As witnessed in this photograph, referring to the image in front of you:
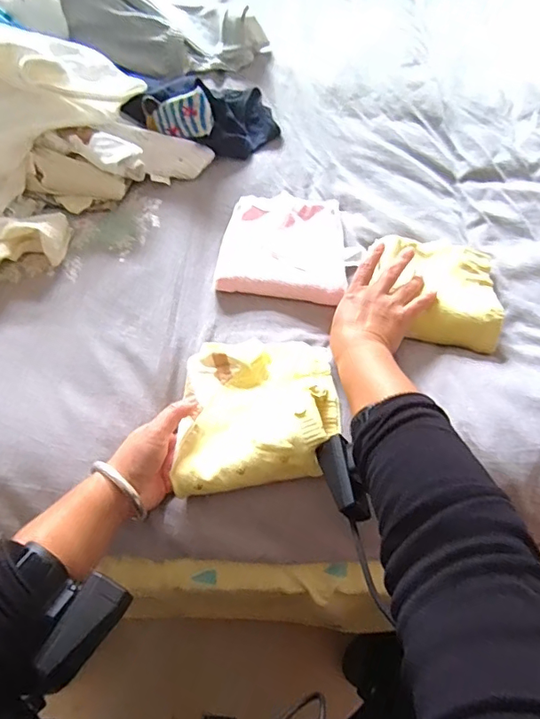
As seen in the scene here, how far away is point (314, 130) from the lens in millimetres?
722

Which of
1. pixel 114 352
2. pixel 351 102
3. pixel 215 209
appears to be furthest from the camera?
pixel 351 102

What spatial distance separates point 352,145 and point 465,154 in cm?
16.8

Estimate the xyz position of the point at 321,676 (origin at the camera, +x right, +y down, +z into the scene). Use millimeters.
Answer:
(74, 457, 718)

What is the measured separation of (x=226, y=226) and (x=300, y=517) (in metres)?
0.371

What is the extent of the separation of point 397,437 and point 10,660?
300 millimetres

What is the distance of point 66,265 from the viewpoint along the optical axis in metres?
0.590

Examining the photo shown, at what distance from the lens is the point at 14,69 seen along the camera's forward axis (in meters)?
0.563

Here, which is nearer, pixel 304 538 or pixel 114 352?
pixel 304 538

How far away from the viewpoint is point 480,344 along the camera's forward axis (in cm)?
54.5

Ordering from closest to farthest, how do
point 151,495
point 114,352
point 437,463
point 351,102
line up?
point 437,463
point 151,495
point 114,352
point 351,102

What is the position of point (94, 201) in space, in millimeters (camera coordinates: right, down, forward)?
(-226, -204, 641)

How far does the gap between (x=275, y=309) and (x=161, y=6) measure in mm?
542

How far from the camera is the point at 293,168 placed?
2.283 ft

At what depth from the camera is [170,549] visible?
0.469m

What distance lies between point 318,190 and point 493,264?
246mm

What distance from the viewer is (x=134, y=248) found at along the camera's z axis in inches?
23.86

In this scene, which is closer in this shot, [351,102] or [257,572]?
[257,572]

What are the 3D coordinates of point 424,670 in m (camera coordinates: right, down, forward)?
(0.075, 0.151, 0.241)

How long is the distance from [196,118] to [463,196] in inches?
14.84

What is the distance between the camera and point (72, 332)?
0.542 metres

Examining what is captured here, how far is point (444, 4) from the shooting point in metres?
0.960

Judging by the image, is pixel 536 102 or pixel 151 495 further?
pixel 536 102
